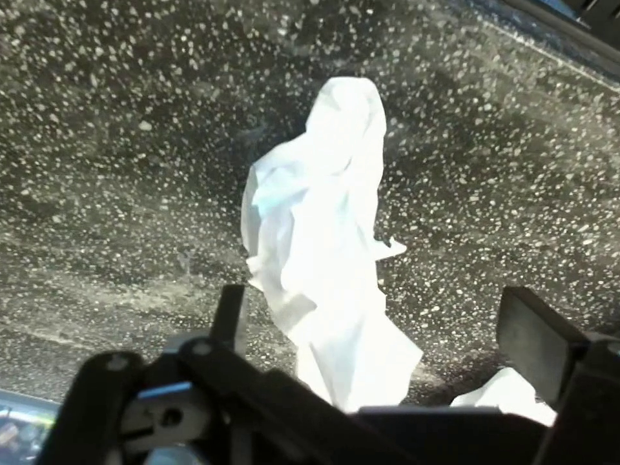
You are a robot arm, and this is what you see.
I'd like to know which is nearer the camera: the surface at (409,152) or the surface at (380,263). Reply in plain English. Looks like the surface at (409,152).
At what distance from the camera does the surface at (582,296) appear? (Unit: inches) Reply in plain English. Roughly 10.3 inches from the viewpoint.
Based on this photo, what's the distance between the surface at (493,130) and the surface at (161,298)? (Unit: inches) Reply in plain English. 8.0 inches
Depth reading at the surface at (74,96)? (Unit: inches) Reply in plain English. About 7.6 inches from the camera.
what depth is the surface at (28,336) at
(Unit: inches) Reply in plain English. I'd say 12.8 inches.
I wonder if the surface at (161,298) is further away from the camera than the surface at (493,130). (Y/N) Y
